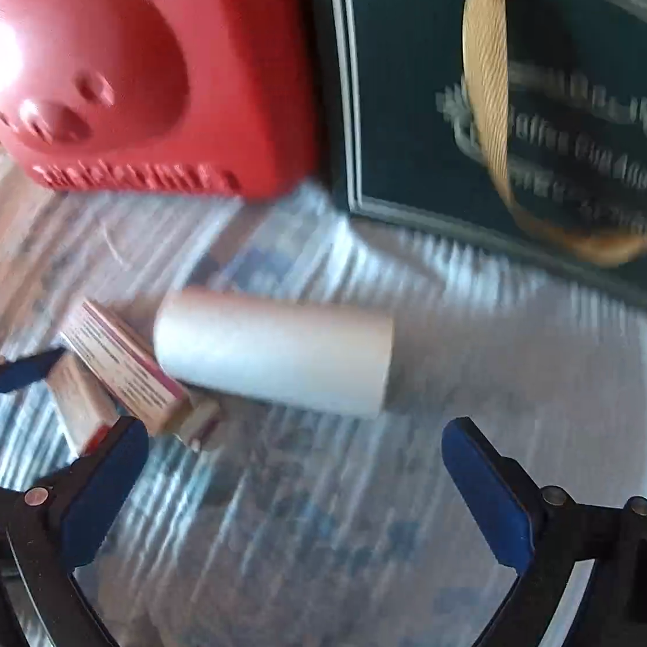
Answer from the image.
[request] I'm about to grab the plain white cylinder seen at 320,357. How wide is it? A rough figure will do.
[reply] 39 mm
